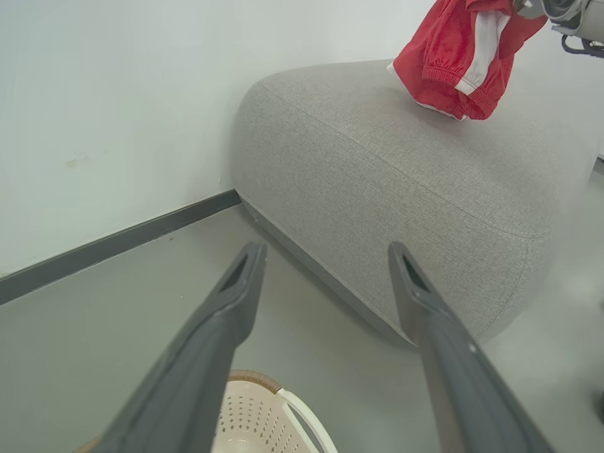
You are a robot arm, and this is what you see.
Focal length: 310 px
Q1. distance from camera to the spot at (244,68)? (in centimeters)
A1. About 57.7 centimeters.

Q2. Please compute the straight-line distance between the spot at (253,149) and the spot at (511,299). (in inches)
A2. About 17.8 inches.

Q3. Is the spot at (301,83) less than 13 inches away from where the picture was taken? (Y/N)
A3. N.

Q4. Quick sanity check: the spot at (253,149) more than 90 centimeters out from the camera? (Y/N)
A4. N.

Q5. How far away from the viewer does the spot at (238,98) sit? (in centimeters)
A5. About 60.6 centimeters.

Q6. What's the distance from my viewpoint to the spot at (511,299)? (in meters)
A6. About 0.352 meters.

